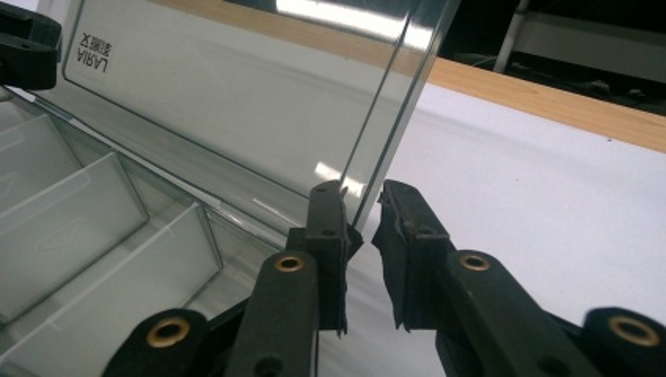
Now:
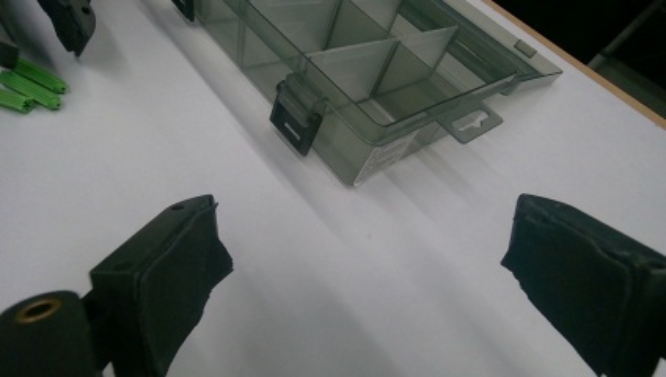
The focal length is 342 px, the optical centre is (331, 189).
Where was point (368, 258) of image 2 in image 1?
out of view
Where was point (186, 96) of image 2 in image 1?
out of view
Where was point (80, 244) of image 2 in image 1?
out of view
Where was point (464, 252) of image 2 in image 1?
out of view
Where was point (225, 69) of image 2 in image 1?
out of view
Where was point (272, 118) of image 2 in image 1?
out of view
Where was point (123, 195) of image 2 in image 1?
out of view
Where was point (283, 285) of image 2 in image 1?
out of view
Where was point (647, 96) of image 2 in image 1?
[580, 34]
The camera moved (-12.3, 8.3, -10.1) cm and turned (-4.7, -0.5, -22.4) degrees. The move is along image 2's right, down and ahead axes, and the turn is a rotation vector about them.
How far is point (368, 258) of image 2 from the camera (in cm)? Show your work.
Match in image 1: out of view, so can't triangulate
Depth ≈ 14.5 cm
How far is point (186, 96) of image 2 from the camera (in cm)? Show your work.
Match in image 1: out of view, so can't triangulate
Depth ≈ 17.1 cm
